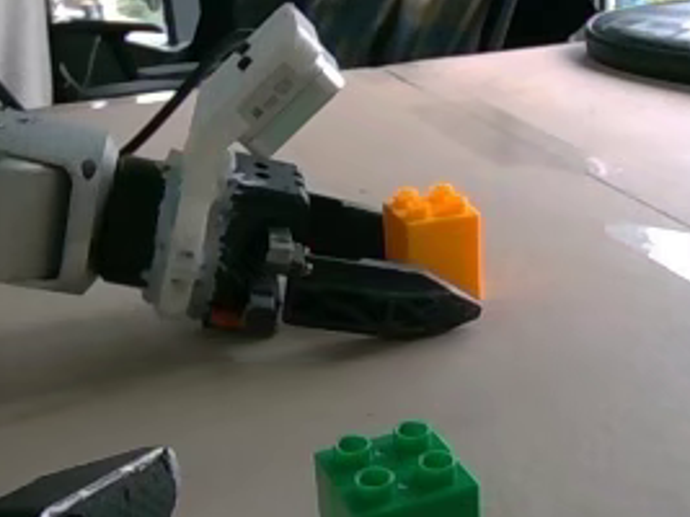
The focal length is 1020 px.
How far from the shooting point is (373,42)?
3.859 feet

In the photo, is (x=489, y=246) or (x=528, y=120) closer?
(x=489, y=246)

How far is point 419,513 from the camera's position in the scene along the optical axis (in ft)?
0.740

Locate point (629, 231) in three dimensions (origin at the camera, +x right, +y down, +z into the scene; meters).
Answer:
(0.131, -0.012, 0.463)

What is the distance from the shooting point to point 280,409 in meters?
0.337

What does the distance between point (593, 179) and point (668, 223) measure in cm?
7.9

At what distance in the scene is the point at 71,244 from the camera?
1.199 feet

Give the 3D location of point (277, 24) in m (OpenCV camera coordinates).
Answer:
(-0.022, -0.080, 0.364)

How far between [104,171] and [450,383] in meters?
0.141

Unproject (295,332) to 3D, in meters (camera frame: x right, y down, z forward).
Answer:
(-0.018, 0.029, 0.390)

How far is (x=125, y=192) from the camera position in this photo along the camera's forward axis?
373mm

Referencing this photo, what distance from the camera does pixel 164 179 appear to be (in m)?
0.369

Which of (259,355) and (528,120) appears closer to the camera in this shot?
(259,355)

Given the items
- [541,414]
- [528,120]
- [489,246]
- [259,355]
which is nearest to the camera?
[541,414]

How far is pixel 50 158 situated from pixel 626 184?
0.982ft

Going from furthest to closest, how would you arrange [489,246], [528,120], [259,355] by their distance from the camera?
[528,120]
[489,246]
[259,355]

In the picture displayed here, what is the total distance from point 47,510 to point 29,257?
0.300 metres

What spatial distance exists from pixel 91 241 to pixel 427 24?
81.0 cm

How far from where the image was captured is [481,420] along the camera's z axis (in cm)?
31.9

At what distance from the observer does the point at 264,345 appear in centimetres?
38.2

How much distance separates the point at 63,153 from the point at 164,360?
8.0cm

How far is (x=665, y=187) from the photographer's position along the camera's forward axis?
520mm
